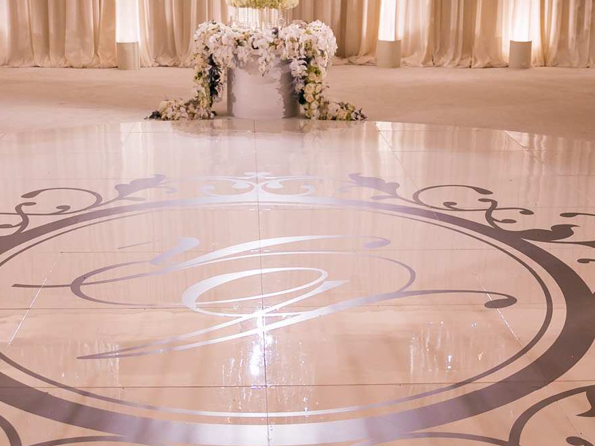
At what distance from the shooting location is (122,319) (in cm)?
337

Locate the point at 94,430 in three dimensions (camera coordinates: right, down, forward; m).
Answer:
(-0.60, 0.61, 2.59)

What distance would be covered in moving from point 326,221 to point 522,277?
1125mm

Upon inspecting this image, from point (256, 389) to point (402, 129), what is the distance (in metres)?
4.35

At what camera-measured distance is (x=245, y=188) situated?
516cm

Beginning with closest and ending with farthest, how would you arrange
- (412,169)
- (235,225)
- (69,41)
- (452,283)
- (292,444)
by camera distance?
1. (292,444)
2. (452,283)
3. (235,225)
4. (412,169)
5. (69,41)

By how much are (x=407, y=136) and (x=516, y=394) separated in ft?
13.0

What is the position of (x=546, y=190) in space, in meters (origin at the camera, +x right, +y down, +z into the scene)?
(1.45, -0.19, 5.22)

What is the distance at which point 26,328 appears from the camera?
3.28 m

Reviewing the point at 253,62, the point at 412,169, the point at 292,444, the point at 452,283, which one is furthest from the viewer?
the point at 253,62

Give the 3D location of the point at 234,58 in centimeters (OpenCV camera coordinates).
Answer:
(-52, -135, 715)

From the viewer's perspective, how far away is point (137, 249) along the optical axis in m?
4.13

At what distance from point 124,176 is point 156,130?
1.44 metres

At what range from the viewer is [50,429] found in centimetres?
259

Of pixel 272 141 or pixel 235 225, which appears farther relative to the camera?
pixel 272 141

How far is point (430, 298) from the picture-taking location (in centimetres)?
362

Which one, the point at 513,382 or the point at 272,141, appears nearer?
the point at 513,382

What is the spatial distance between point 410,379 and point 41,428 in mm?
1182

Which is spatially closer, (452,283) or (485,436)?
(485,436)

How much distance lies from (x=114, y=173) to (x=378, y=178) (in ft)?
5.41

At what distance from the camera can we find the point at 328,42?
725 centimetres

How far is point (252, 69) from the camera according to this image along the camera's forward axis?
7126 mm

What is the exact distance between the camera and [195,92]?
24.4 feet
